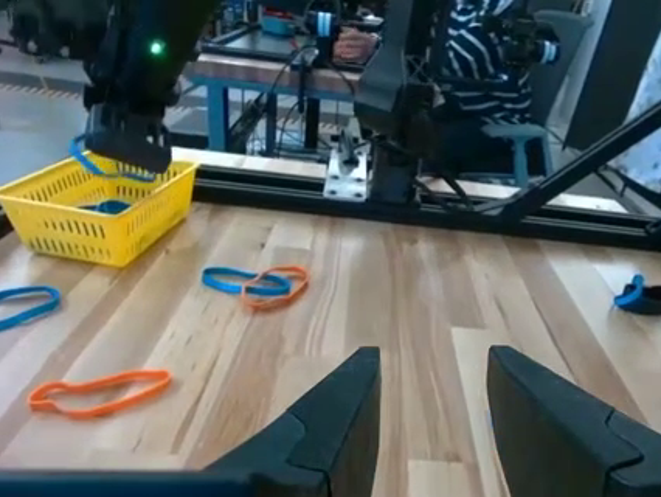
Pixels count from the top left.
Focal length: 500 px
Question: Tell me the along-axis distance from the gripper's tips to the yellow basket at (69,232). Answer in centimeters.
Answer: 30.8 cm

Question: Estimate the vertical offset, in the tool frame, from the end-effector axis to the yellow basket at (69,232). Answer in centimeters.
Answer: down: 4.6 cm

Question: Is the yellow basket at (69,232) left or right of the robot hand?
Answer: left

